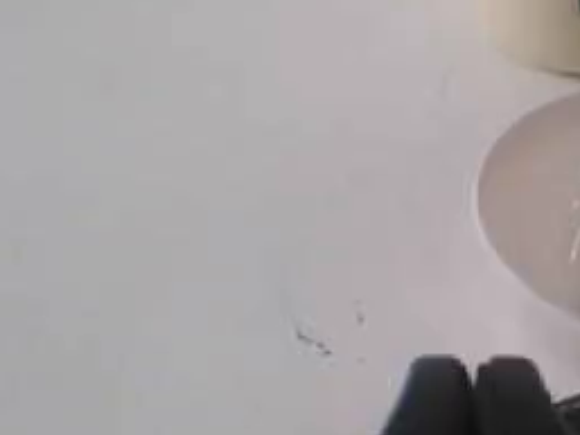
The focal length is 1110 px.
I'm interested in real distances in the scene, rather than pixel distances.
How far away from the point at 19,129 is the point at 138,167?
5.2 centimetres

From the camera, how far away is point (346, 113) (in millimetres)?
421

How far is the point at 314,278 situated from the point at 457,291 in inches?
1.77

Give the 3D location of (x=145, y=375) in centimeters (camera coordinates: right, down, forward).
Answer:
(-4.0, 4.4, 32.9)

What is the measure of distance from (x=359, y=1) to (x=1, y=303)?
0.692 feet

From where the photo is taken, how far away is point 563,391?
12.19 inches

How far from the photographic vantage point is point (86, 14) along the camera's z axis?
0.487 metres

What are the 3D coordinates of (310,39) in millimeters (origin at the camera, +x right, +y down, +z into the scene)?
(8, -74, 462)

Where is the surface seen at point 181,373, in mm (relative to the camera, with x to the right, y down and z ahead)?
(-30, 44, 328)

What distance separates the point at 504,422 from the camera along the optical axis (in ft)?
0.323

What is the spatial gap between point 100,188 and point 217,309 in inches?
2.99

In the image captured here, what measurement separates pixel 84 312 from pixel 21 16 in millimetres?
186

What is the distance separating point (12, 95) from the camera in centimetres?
44.3

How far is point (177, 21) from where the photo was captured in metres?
0.479

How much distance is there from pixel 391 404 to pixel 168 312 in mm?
77

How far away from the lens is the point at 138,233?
37.8 cm

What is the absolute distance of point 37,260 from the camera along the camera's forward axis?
1.215ft

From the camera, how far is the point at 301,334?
1.102 ft
